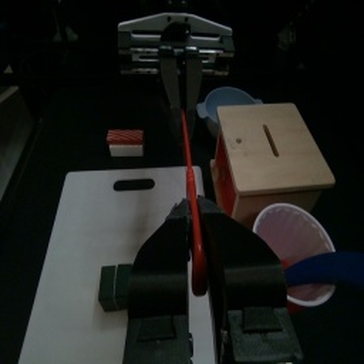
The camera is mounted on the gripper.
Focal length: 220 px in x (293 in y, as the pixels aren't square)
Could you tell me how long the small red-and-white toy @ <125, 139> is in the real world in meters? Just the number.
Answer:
0.072
